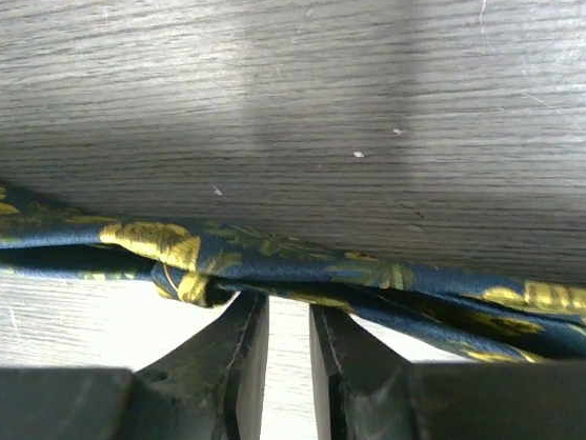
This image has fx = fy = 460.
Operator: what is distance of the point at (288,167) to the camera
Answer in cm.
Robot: The point at (288,167) sits about 12.6 centimetres away.
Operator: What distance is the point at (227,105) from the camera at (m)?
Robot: Around 0.119 metres.
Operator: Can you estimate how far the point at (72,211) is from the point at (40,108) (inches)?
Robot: Best guess: 1.4 inches.
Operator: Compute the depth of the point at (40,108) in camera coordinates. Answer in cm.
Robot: Somewhere near 13.6 centimetres.
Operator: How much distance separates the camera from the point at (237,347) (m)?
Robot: 0.089 metres.
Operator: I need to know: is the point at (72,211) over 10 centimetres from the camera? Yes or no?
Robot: yes
